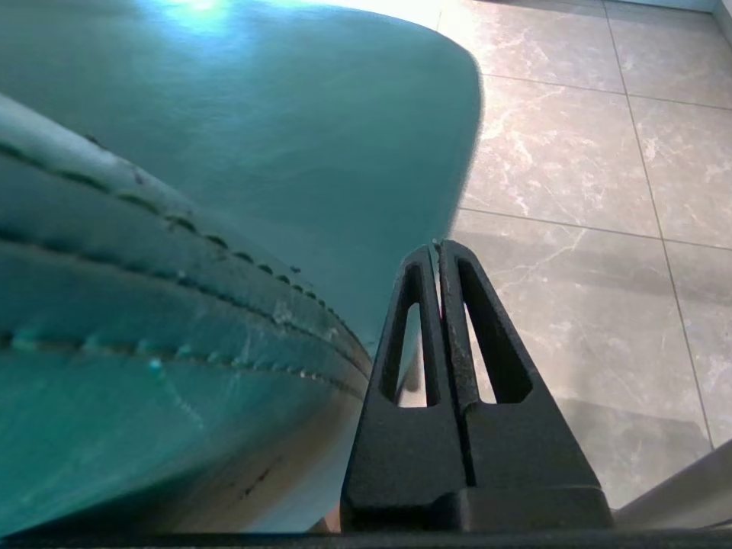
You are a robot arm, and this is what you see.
**Question:** What is the distance between the point at [579, 160] and the point at [600, 253], measured point to point (centimetres)?
**Answer:** 32 cm

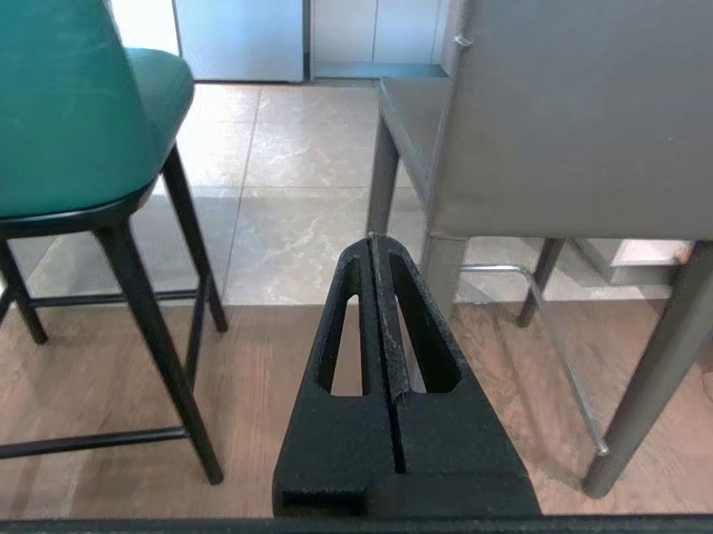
**Question:** What is the distance between the point at [88, 290] and the point at [312, 283], measured point to point (centimetres)?
**Answer:** 56 cm

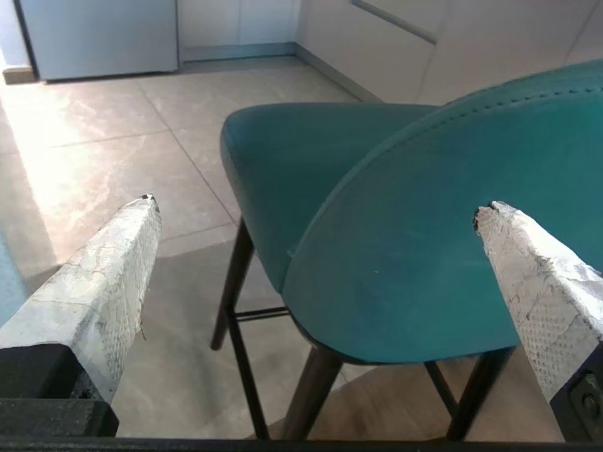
**Question:** What is the distance between the point at [360, 258] and the point at [268, 82], measured point to point (centimetres)?
**Answer:** 204 cm

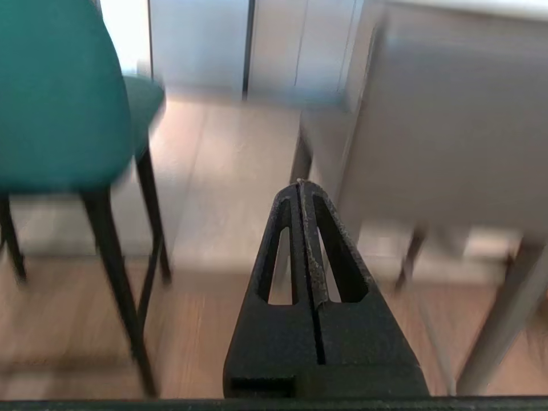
**Question:** What is the distance between the point at [56, 120] and the point at [479, 163], measured point to point (centimetres)?
**Answer:** 51 cm

